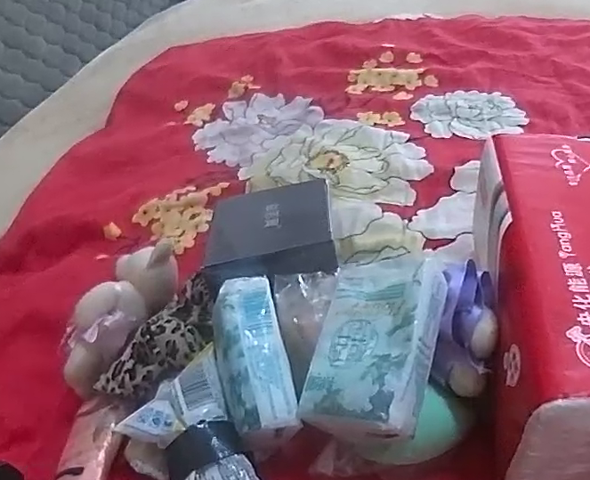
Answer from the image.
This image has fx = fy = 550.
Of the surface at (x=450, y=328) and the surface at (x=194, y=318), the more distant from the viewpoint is the surface at (x=194, y=318).
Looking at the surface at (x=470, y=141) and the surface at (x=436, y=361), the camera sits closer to the surface at (x=436, y=361).
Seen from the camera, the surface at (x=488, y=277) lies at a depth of 23.1 centimeters.
